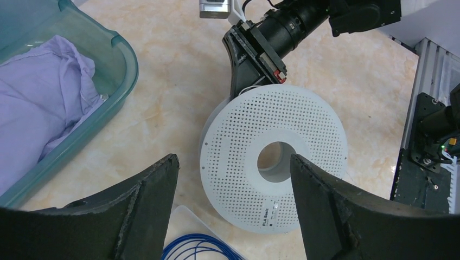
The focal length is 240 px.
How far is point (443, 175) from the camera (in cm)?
48.8
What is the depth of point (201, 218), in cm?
35.7
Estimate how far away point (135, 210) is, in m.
0.086
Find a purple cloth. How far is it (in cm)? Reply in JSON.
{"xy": [50, 98], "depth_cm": 30.9}
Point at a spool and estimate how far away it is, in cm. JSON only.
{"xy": [278, 114], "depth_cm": 29.0}
